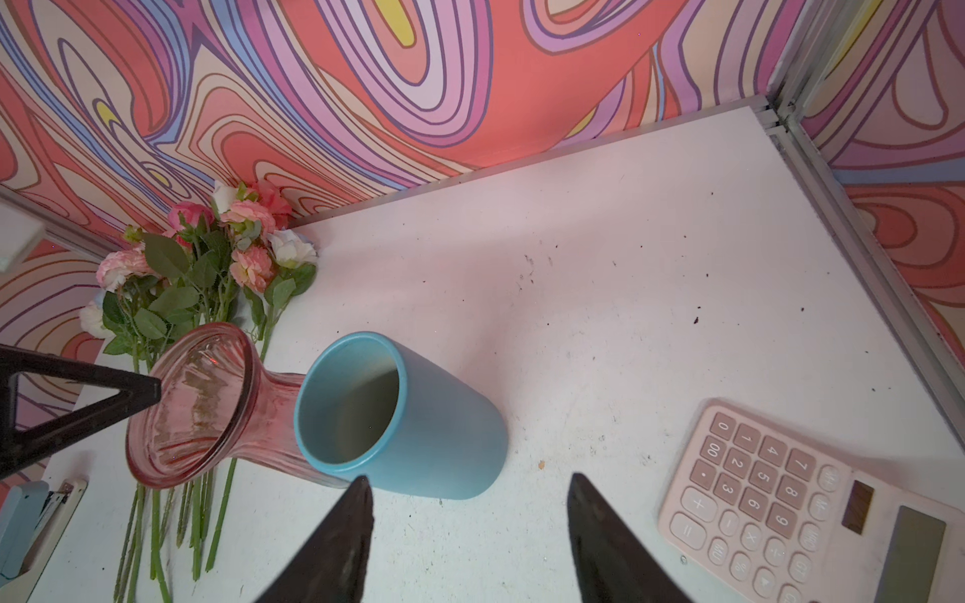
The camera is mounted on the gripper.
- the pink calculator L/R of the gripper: Right.
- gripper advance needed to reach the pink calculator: 4 in.
